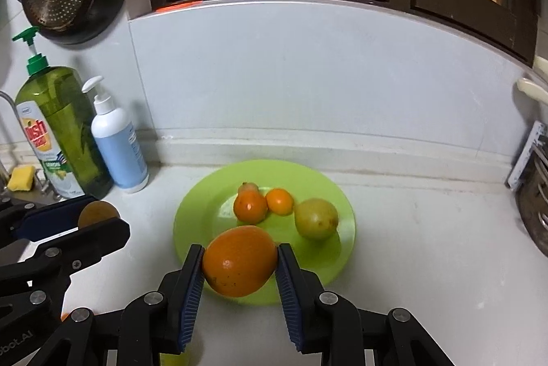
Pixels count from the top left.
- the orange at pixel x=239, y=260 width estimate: 3.4 cm
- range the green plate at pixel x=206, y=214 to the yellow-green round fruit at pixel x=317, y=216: 14.1 cm
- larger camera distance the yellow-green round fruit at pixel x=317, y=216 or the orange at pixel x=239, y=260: the yellow-green round fruit
